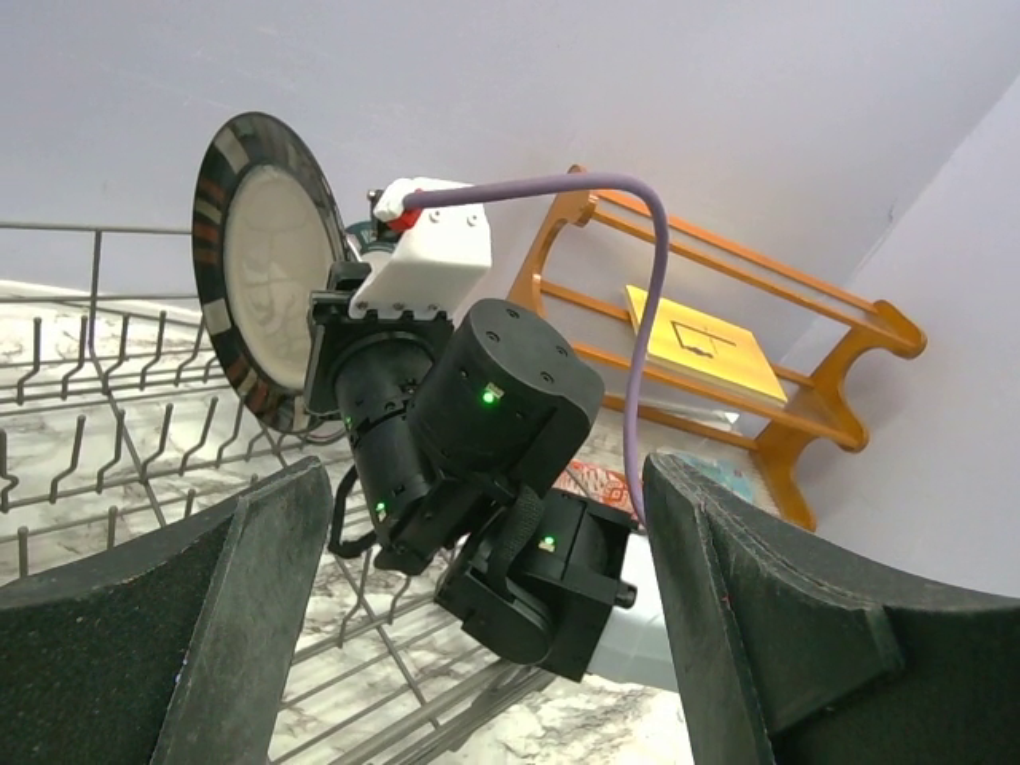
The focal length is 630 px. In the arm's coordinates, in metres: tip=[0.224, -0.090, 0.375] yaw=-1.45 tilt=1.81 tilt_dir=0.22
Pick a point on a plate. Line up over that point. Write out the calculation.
Plate: pixel (266, 227)
Spot straight below the gripper: below the picture
Error right in the picture ≈ -0.132 m
Error up in the picture ≈ 0.329 m
Picture right, in the arm's axes = (cos(yaw), sin(yaw)) = (cos(-1.45), sin(-1.45)) = (0.121, -0.993)
Picture up, in the arm's axes = (-sin(yaw), cos(yaw)) = (0.993, 0.121)
Move = error right × picture right + error up × picture up = -0.132 × (0.121, -0.993) + 0.329 × (0.993, 0.121) = (0.311, 0.171) m
Goal = tip + move = (0.224, -0.090) + (0.311, 0.171) = (0.535, 0.081) m
Length of the move = √(0.311² + 0.171²) = 0.355 m
Lined up before the move (within 0.02 m)? 0.355 ≥ 0.02, so no
